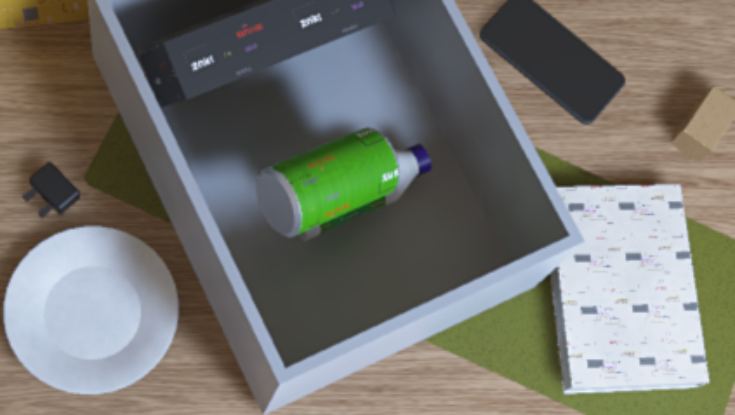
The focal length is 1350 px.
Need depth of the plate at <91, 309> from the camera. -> About 128 cm.
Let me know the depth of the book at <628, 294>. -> About 134 cm.
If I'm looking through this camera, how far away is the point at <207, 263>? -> About 121 cm.
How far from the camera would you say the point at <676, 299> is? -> About 135 cm.
